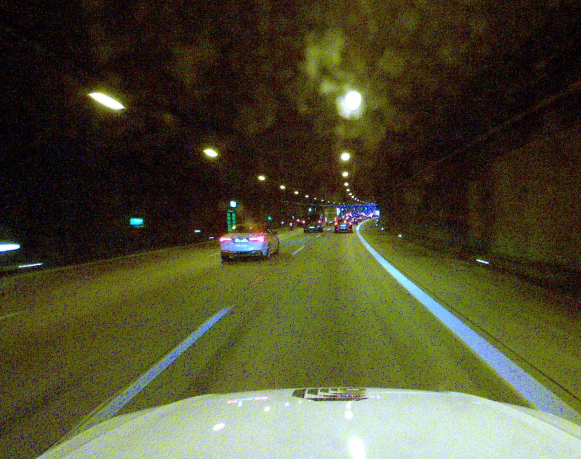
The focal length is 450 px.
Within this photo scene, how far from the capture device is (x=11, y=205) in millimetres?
15766

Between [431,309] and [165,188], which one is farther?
[165,188]

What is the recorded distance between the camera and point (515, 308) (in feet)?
24.2

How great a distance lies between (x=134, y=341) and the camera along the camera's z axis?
590 centimetres

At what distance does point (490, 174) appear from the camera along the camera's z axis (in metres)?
14.8

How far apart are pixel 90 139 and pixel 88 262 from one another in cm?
614

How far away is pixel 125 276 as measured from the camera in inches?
513

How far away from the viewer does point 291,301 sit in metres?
8.50

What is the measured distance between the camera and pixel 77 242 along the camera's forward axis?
771 inches

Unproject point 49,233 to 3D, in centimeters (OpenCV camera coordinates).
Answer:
(-898, 13, 1772)

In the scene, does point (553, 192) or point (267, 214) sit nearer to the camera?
point (553, 192)

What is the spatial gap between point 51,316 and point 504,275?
10.2m

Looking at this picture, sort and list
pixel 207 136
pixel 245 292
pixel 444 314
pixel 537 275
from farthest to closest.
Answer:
pixel 207 136
pixel 537 275
pixel 245 292
pixel 444 314

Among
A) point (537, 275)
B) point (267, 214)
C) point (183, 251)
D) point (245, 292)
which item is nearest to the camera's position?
point (245, 292)

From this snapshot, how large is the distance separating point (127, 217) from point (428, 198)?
16.5 m

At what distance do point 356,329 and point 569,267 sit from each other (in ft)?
21.9

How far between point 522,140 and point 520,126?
16.0 inches

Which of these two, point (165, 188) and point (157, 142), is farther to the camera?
point (165, 188)

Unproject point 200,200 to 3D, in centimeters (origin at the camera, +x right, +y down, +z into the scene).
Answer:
(-693, -230, 3593)

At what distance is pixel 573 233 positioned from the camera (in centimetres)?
969

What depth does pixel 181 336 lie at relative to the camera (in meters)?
6.11

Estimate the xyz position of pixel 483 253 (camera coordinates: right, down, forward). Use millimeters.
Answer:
(7119, 852, 16169)

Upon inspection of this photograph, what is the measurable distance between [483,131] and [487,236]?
366cm
